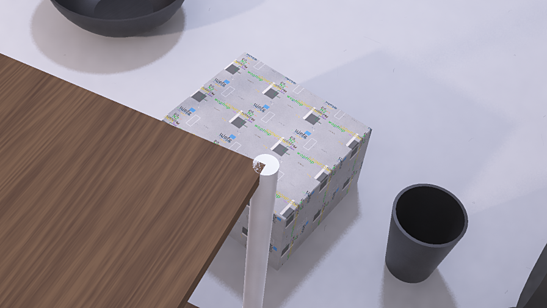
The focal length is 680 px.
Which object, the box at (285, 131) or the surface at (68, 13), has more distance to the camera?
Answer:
surface at (68, 13)
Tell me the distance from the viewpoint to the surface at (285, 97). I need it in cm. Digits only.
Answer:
68.4
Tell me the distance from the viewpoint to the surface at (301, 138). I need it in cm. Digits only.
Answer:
65.2
